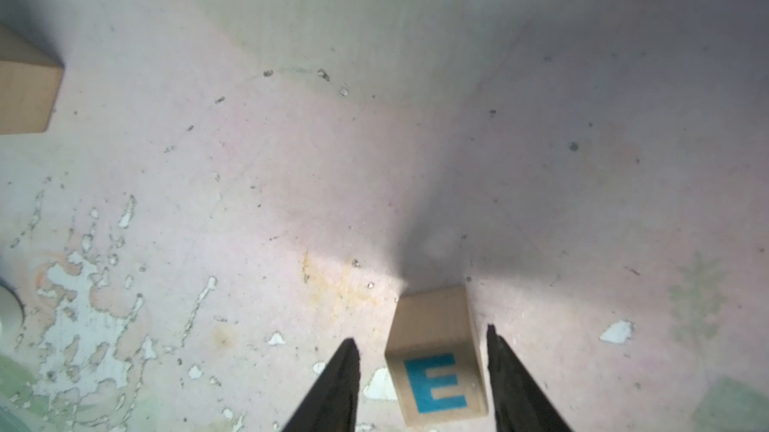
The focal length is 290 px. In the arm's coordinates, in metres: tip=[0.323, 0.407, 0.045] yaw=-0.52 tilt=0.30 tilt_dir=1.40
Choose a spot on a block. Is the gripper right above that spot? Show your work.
Block: at (433, 354)
Spot straight below the gripper: (428, 347)
Error right in the picture ≈ 0.001 m
Error up in the picture ≈ 0.000 m
Picture right, in the arm's axes = (cos(yaw), sin(yaw)) = (cos(-0.52), sin(-0.52)) = (0.868, -0.497)
Picture up, in the arm's axes = (-sin(yaw), cos(yaw)) = (0.497, 0.868)
Move = error right * picture right + error up * picture up = 0.001 * (0.868, -0.497) + 0.000 * (0.497, 0.868) = (0.001, 0.000) m
New position = tip + move = (0.323, 0.407) + (0.001, 0.000) = (0.324, 0.407) m
Distance to move = sqrt(0.001^2 + 0.000^2) = 0.001 m
Lined up (within 0.02 m)? 0.001 < 0.02, so yes
